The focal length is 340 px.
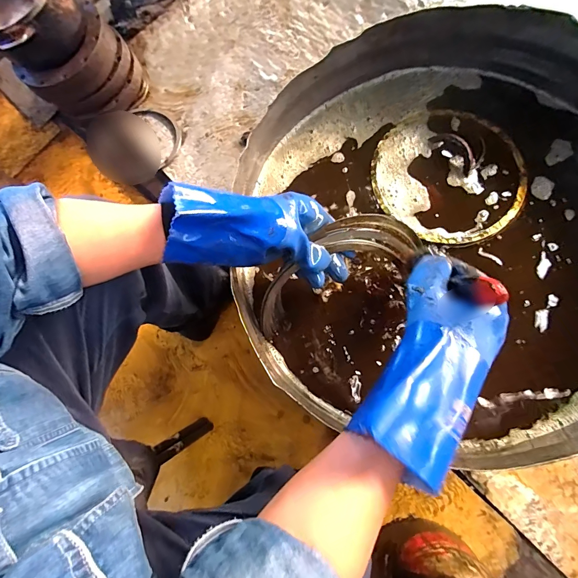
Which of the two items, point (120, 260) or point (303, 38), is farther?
point (303, 38)

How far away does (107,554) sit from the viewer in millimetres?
206

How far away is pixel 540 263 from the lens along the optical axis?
0.455 meters

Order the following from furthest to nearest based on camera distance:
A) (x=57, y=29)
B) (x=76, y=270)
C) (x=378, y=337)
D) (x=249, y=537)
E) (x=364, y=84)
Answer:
(x=57, y=29) > (x=364, y=84) > (x=378, y=337) > (x=76, y=270) > (x=249, y=537)

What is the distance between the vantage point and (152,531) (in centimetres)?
35.3

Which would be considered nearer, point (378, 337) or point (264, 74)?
point (378, 337)

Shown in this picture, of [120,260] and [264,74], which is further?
[264,74]

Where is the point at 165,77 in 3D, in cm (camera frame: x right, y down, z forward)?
(-32.8, -56.4, 90.0)

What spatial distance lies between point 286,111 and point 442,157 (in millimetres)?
238

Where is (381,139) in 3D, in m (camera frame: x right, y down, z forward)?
(0.142, -0.229, 0.516)

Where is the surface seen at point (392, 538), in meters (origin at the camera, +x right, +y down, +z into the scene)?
(0.188, 0.454, 0.615)

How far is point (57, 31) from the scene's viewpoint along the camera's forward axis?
27.58 inches

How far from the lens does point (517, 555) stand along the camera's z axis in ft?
2.020

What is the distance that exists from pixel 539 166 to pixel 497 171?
62 millimetres

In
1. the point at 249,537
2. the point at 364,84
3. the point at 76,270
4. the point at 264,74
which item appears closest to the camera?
the point at 249,537

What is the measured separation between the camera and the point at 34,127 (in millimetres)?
938

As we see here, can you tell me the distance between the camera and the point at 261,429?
0.730 metres

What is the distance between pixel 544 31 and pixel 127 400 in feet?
3.189

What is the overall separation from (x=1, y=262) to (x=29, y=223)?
0.122 feet

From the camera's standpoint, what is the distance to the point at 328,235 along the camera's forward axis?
405 mm

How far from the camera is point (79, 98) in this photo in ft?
2.633

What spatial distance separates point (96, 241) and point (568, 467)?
89.6 centimetres

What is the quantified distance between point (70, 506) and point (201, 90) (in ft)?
3.082
